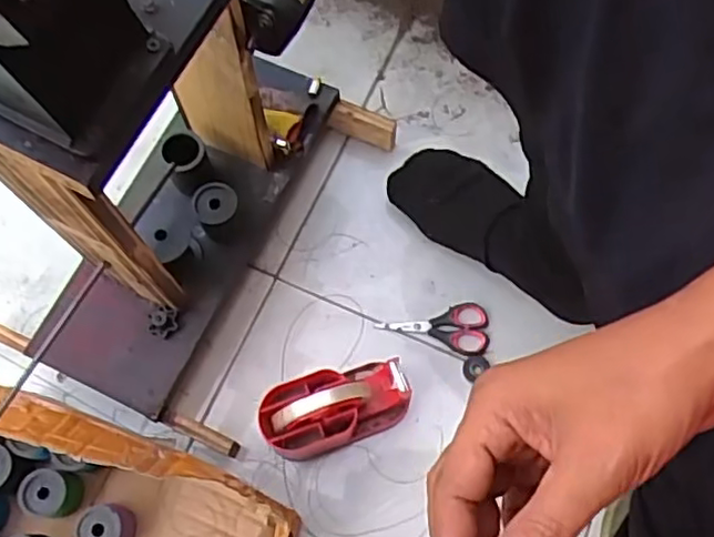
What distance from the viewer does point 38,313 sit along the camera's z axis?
78.6 cm

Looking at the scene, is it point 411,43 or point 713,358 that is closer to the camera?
point 713,358

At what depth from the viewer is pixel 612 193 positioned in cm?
43.2

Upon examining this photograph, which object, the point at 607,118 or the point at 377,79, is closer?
the point at 607,118

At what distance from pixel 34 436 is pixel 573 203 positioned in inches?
18.73

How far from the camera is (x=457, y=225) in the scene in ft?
2.526

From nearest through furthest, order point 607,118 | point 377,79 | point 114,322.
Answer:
point 607,118, point 114,322, point 377,79

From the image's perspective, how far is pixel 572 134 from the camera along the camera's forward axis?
433 millimetres

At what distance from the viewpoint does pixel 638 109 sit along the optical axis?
398 mm

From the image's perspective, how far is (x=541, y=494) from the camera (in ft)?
0.928

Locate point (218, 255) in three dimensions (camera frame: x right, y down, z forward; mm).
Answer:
(-143, -13, 734)

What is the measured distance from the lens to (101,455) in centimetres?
60.0

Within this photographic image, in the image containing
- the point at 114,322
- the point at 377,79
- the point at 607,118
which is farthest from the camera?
the point at 377,79

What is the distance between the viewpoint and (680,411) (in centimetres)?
28.1

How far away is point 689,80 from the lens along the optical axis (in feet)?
1.243

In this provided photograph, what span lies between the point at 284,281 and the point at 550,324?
0.295m

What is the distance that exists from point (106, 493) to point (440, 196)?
0.461 m

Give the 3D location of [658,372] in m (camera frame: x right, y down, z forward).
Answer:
(0.120, 0.041, 0.285)

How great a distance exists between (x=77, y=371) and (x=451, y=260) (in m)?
0.411

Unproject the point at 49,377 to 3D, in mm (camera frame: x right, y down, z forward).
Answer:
(-318, 113, 735)

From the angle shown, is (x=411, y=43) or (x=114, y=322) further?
(x=411, y=43)

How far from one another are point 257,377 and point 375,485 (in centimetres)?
16.7

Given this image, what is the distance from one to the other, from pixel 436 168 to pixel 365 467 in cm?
33.3
